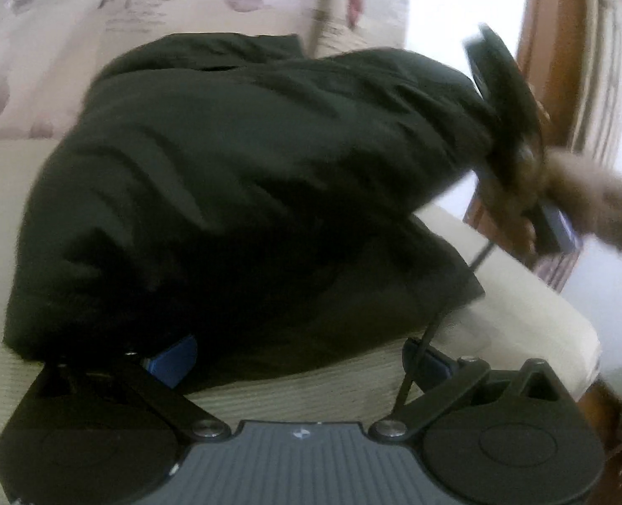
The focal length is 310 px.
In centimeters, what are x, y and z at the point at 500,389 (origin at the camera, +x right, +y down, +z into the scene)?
(6.1, 4.3, 7.7)

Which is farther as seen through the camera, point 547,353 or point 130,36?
point 130,36

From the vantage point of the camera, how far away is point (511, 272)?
1.548ft

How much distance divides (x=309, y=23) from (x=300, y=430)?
67.5cm

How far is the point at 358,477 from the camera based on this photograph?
0.146 ft

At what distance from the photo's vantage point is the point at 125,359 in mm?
86

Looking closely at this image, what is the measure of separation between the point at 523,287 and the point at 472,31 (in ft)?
2.449

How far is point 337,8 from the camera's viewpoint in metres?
0.449

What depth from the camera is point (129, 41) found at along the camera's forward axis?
0.377 m

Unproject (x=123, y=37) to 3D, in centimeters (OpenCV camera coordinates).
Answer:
(-32.2, -38.4, 36.6)

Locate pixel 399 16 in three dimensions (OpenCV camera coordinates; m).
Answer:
(0.206, -0.548, 0.534)

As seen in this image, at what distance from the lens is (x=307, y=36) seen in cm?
51.9

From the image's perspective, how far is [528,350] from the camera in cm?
27.6

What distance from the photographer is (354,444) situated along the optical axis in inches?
2.13

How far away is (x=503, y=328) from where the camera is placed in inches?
11.81

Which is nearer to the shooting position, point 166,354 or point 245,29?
point 166,354

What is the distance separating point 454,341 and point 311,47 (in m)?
0.575

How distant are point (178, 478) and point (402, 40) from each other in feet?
2.595

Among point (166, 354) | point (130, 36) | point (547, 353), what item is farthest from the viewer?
point (130, 36)

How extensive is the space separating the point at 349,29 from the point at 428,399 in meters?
0.649

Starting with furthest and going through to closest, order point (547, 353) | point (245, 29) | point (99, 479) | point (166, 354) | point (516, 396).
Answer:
point (245, 29), point (547, 353), point (166, 354), point (516, 396), point (99, 479)

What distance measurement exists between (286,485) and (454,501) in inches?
1.19

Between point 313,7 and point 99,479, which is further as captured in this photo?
point 313,7
